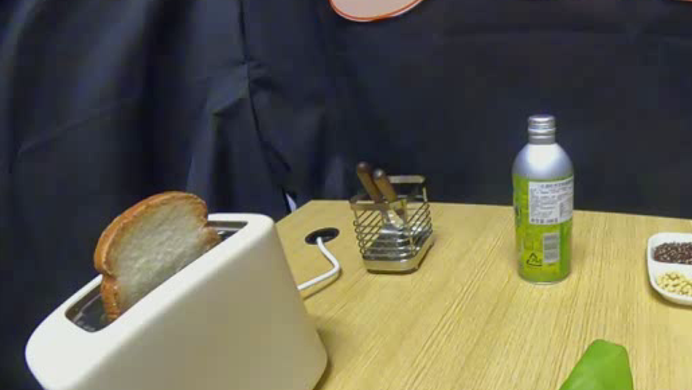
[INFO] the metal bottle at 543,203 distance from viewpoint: 0.410 m
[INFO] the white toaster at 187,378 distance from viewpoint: 0.250 m
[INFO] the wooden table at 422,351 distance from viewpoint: 0.380 m
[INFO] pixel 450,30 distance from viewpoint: 0.724 m
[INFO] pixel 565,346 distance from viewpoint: 0.332 m
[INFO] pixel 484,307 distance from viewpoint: 0.427 m
